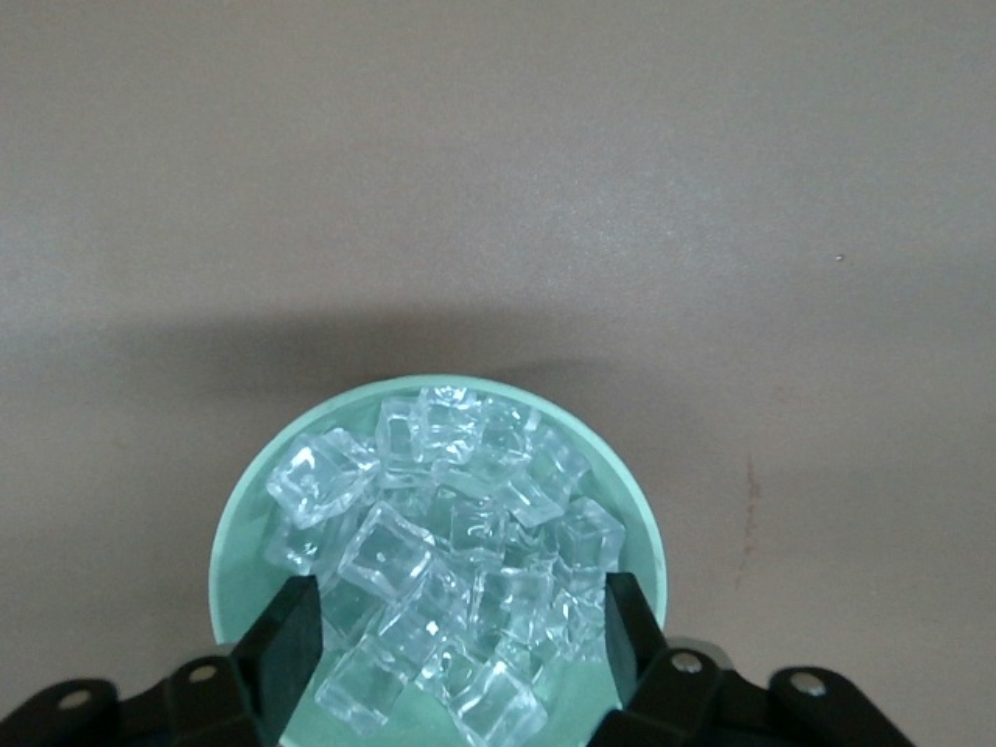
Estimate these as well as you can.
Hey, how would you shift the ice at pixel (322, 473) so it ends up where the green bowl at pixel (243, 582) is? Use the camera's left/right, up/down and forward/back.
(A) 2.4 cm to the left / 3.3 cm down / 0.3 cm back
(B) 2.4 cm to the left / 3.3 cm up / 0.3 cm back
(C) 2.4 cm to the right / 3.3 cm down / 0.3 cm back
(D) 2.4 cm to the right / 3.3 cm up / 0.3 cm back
A

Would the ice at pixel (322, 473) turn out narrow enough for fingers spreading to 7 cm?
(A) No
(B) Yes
B

